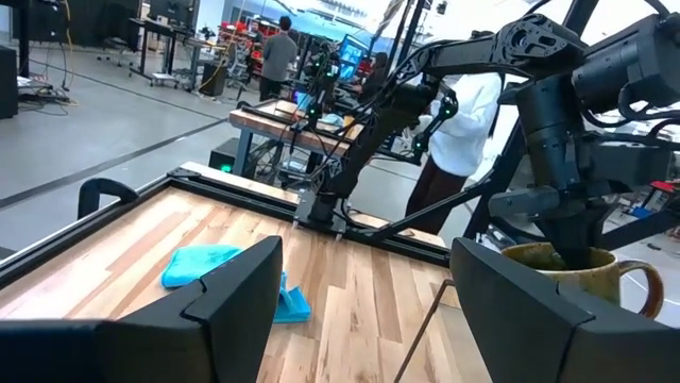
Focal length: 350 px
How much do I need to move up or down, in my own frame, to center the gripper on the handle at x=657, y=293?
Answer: Down by 0.147 m.
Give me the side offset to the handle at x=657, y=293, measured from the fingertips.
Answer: Right by 0.294 m.
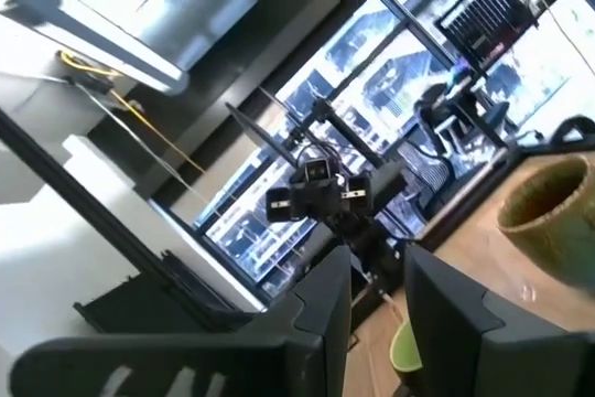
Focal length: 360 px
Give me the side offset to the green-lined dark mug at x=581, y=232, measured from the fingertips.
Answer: Right by 0.183 m.
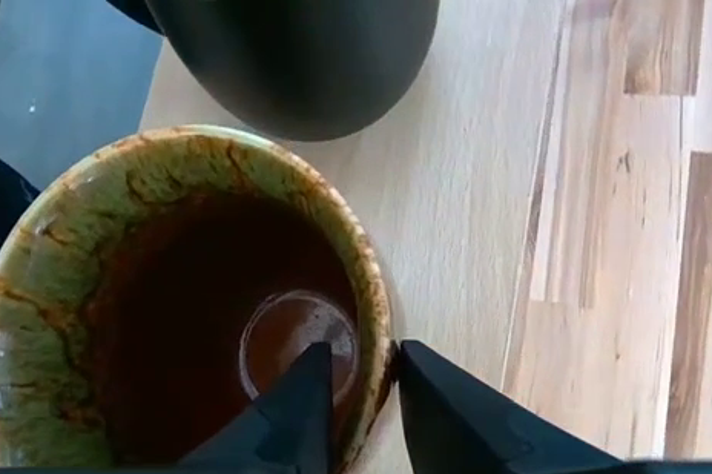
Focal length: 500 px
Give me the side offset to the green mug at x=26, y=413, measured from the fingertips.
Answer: Left by 0.084 m.
